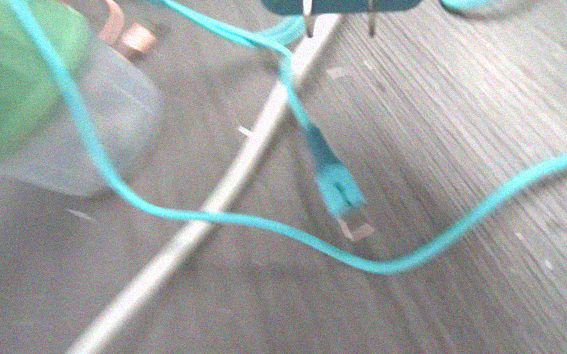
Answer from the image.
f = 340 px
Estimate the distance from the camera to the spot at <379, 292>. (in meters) 0.120
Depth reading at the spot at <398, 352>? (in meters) 0.111
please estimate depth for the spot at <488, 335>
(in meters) 0.099
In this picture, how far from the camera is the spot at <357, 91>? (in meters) 0.155
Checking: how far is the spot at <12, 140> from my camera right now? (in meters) 0.173
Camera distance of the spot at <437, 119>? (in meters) 0.130
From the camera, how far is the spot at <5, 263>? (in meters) 0.250
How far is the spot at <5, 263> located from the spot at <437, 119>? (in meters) 0.265
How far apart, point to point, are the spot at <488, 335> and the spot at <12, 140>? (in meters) 0.201
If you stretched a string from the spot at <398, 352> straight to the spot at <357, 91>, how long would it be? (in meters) 0.100
